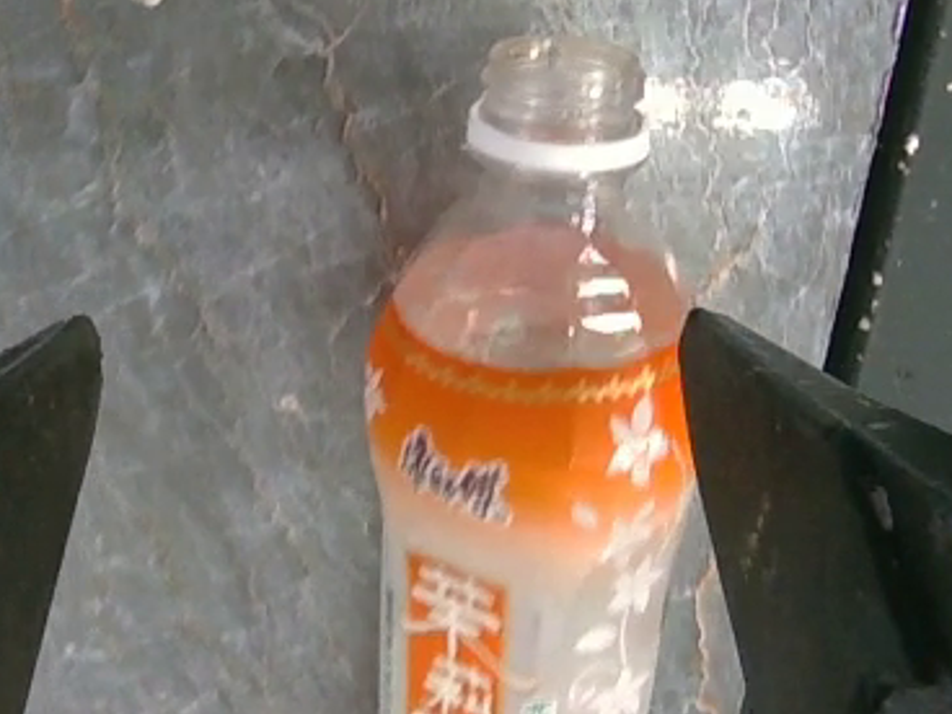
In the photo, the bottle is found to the right of the gripper.
